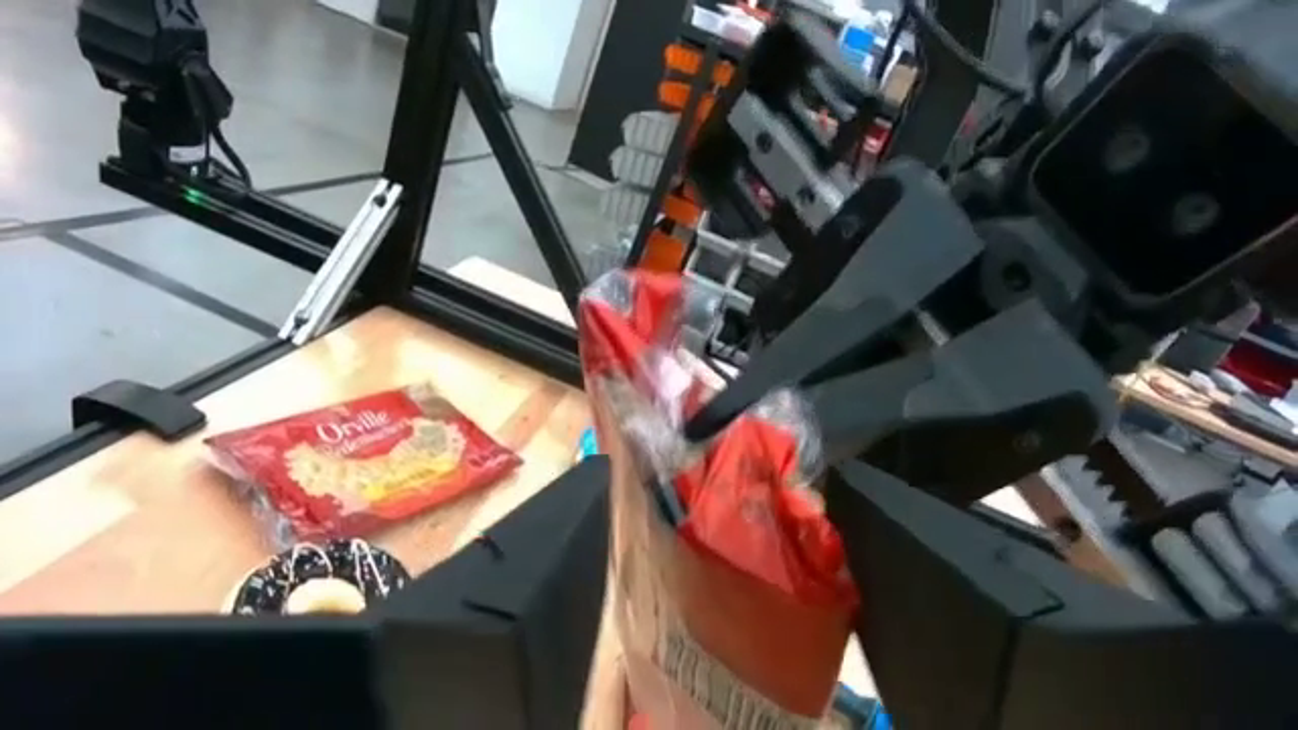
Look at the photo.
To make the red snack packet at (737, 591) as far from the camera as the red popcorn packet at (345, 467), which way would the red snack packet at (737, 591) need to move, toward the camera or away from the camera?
Away from the camera
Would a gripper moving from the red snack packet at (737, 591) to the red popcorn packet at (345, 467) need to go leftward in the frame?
Yes
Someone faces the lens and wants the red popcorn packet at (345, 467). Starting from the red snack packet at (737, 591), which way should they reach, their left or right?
Right
